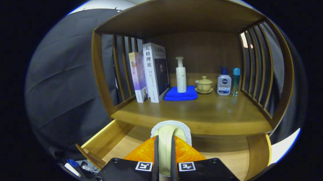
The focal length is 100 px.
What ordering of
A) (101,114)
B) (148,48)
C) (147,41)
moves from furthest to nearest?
1. (101,114)
2. (147,41)
3. (148,48)

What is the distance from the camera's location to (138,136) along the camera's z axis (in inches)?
13.22

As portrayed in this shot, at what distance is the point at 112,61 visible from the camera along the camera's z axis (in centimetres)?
82.4

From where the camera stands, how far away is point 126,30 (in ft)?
1.03

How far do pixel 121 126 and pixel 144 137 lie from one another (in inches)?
4.03

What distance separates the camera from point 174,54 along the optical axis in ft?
1.59

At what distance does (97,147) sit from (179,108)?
327 millimetres

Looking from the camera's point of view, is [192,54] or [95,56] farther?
[192,54]

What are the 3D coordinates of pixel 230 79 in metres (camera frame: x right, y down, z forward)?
(0.286, -0.061, 0.334)

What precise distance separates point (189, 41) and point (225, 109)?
40.9 centimetres

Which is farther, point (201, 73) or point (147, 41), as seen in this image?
point (147, 41)

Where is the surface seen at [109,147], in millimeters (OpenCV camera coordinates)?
(-196, 229, 252)

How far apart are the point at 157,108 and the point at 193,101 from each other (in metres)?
0.14

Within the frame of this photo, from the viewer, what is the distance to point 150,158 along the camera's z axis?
7.1cm

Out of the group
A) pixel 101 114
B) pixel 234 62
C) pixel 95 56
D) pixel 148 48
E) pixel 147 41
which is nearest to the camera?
pixel 95 56

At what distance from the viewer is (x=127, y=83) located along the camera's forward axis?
41.8cm

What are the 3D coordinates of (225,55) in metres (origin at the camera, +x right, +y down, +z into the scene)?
(0.312, -0.210, 0.377)

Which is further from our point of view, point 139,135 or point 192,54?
point 192,54

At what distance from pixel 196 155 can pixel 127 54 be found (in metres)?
0.47

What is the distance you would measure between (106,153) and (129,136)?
0.14 meters

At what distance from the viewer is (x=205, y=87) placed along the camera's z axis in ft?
1.27

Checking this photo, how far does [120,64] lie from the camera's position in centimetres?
38.9

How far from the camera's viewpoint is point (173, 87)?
51.7cm
